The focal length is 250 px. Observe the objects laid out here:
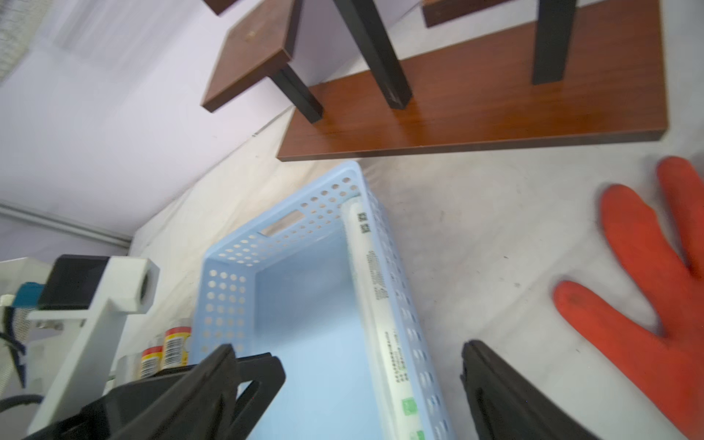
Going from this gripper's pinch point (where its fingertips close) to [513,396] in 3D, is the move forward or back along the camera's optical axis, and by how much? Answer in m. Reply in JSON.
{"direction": "back", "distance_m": 0.029}

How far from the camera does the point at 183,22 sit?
394 millimetres

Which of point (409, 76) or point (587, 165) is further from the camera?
point (409, 76)

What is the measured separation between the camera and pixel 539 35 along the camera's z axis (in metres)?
0.214

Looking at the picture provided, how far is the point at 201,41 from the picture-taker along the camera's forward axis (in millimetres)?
418

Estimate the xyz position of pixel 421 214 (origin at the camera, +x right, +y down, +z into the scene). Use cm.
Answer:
(8.5, -0.1, 28.6)

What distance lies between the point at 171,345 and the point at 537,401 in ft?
1.597

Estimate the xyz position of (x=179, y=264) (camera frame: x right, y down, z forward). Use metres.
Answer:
(-0.377, 0.103, 0.553)

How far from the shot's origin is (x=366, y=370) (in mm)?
255

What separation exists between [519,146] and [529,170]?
0.027 metres

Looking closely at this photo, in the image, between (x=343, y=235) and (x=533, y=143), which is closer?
(x=533, y=143)

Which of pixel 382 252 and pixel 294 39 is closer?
pixel 382 252

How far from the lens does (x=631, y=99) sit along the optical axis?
8.22 inches

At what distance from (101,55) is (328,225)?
47.5cm

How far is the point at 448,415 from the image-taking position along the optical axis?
0.204 meters

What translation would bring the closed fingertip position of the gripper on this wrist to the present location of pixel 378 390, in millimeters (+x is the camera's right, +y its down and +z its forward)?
(26, 87, 112)

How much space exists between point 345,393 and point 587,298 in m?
0.226

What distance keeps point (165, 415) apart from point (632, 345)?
0.835ft

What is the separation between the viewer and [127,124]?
0.510 metres

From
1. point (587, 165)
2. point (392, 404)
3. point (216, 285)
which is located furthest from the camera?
point (216, 285)

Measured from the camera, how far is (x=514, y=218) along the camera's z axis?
23.4 cm

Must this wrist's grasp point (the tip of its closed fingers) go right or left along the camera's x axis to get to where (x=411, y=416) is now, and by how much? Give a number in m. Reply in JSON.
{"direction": "right", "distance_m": 0.046}

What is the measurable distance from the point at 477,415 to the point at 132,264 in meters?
0.211

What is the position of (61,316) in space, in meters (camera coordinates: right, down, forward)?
(-0.167, 0.055, 0.144)

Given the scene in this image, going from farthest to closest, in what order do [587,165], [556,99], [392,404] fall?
[556,99], [587,165], [392,404]

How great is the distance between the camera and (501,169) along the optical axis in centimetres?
25.7

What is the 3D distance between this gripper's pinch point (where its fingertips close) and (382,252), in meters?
0.124
